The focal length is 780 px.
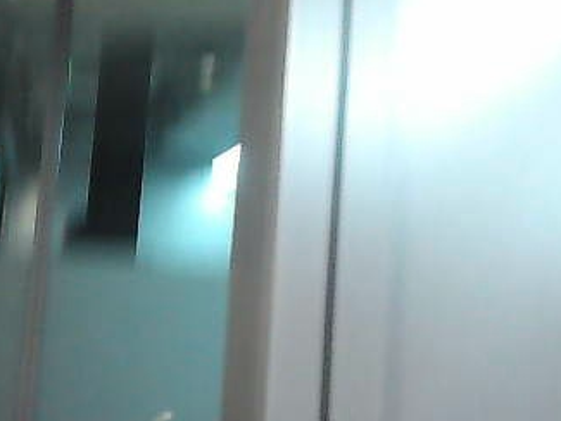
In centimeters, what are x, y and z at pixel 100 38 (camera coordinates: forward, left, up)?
(305.5, 71.1, 68.1)

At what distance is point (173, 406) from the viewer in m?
2.48

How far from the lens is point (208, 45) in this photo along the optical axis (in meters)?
3.20

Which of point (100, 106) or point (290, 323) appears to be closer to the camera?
point (290, 323)

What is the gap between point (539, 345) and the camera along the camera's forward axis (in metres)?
0.39

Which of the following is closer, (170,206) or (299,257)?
(299,257)

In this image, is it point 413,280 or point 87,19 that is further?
point 87,19

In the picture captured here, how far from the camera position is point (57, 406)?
2.40m

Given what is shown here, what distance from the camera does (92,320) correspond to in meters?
2.45

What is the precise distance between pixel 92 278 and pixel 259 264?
2.21 m

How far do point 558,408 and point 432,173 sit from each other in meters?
0.13

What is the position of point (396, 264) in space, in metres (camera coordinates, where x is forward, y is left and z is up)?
(0.366, -0.053, -0.025)

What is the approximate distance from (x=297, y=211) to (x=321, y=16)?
9.1cm

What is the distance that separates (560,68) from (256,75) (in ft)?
0.52

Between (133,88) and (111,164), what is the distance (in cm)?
32.1

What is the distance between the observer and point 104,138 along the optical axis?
10.003ft

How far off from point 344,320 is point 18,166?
2799mm

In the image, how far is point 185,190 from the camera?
3100 millimetres

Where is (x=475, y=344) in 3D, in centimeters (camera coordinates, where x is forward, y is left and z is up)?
(37.5, -9.1, -6.3)

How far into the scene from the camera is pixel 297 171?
345mm

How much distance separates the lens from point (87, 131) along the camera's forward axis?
3.02 m
